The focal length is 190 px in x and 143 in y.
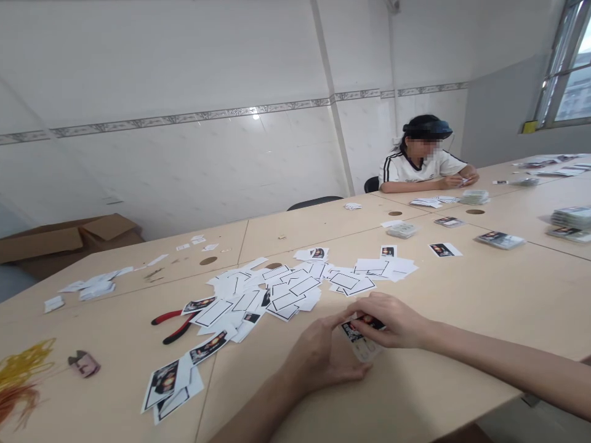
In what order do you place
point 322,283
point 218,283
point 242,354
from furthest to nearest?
1. point 218,283
2. point 322,283
3. point 242,354

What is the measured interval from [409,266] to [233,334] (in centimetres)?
38.8

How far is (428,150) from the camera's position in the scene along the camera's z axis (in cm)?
93.9

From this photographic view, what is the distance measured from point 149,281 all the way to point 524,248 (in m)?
1.022

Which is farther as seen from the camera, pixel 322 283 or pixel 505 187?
pixel 505 187

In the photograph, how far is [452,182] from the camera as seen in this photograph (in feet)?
2.720

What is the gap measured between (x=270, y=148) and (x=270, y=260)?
1.723m

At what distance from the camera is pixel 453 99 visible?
175.2 centimetres

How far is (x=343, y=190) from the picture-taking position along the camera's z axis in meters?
2.199

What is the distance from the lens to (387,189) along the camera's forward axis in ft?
3.324

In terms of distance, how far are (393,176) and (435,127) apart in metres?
0.350

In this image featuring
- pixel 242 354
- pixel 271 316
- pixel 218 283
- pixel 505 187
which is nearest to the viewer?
pixel 242 354

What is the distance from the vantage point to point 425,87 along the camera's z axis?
5.662ft

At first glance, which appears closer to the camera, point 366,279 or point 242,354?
point 242,354

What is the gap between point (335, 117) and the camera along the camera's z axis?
5.892 ft

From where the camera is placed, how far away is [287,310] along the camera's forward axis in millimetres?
387

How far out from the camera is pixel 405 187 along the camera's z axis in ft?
3.152

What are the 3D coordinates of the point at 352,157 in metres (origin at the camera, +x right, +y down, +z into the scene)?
(0.610, -0.909, 1.987)

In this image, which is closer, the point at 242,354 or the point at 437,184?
the point at 242,354

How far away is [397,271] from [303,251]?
285mm

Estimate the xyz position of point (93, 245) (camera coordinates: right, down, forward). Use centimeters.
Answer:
(-165.1, 27.1, 195.8)

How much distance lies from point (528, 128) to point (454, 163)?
138.2 centimetres

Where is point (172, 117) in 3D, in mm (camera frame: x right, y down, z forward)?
(-952, -1089, 1739)
